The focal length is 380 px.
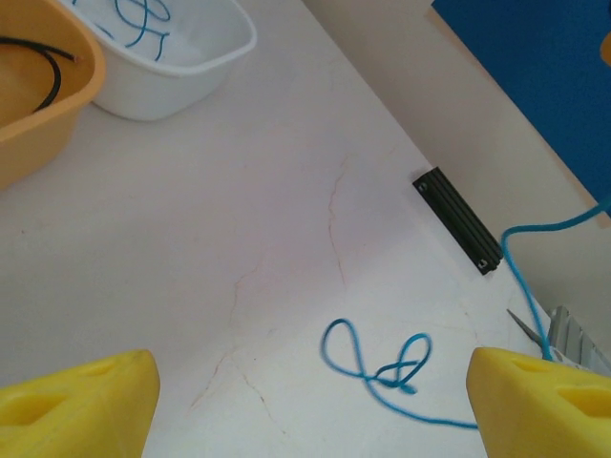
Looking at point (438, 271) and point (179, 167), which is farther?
point (438, 271)

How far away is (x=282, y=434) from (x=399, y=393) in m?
0.113

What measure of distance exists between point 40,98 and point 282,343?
22.4 cm

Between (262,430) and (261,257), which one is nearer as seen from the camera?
(262,430)

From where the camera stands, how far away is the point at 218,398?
21.4 cm

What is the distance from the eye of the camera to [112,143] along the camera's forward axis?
26.1 centimetres

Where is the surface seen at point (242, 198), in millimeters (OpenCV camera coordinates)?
(-52, -24, 307)

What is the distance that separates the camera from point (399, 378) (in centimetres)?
30.4

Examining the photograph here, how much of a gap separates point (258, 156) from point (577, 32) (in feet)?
1.485

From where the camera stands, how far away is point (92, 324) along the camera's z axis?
0.645 feet

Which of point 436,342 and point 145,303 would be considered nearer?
point 145,303

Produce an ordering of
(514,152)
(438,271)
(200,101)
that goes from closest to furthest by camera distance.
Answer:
1. (200,101)
2. (438,271)
3. (514,152)

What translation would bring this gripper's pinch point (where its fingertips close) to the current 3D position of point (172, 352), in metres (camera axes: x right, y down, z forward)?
(-0.078, 0.036, 0.119)

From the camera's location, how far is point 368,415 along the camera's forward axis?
0.876 ft

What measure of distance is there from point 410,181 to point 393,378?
27.8 centimetres

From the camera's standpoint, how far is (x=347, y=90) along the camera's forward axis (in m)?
0.533

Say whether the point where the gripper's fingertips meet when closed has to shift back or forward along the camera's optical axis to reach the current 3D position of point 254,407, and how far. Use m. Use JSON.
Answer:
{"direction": "forward", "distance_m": 0.130}

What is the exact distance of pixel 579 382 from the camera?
2.83 inches

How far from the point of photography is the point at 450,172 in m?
0.622

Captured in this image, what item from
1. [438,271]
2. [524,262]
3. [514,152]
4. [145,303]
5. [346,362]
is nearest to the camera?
[145,303]

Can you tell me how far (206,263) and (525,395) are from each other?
215 mm

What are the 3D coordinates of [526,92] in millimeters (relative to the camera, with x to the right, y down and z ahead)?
(312, -193, 527)

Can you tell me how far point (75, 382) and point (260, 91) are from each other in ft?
1.231

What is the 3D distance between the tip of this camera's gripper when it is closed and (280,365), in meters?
0.166

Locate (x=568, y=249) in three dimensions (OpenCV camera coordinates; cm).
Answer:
(39.3, 3.2, 55.7)

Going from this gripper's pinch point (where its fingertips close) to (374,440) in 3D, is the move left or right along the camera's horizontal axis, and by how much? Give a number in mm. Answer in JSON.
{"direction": "right", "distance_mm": 46}

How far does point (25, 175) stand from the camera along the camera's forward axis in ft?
0.680
